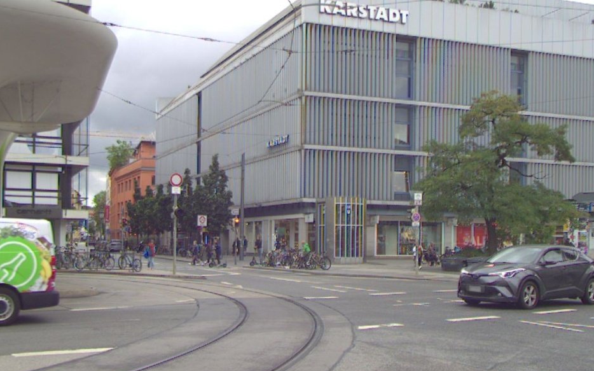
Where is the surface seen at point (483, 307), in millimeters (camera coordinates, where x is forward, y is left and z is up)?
(14256, -4118, -2615)

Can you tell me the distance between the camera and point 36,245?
1083 cm

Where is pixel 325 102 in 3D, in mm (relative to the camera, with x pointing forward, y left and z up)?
(50260, -2100, 6193)

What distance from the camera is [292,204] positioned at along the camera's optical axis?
5130 centimetres

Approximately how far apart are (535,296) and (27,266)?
11.7 meters

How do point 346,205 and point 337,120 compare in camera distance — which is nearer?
point 346,205

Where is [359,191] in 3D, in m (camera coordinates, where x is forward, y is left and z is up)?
(51.13, -4.83, -0.56)

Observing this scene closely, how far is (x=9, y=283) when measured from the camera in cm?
1040

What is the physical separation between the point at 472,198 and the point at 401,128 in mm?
23087

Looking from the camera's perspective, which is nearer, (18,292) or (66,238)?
(18,292)

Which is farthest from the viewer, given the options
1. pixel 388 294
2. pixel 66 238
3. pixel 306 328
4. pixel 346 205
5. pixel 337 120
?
pixel 337 120

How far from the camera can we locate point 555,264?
53.4 ft

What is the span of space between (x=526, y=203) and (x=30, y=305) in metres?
27.3

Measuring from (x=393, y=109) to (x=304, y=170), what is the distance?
9.98 m

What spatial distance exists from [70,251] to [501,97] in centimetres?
2852

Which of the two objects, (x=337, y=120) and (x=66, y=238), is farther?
(x=337, y=120)

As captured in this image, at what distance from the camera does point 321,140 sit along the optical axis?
49391 mm

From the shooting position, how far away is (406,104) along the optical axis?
5361cm

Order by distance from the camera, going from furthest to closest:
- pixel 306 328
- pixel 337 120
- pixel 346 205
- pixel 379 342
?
pixel 337 120
pixel 346 205
pixel 306 328
pixel 379 342

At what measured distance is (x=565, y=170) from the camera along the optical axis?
59.0 meters

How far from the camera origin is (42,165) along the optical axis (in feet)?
138

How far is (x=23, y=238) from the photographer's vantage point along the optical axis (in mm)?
10725

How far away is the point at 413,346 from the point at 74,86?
1626 cm
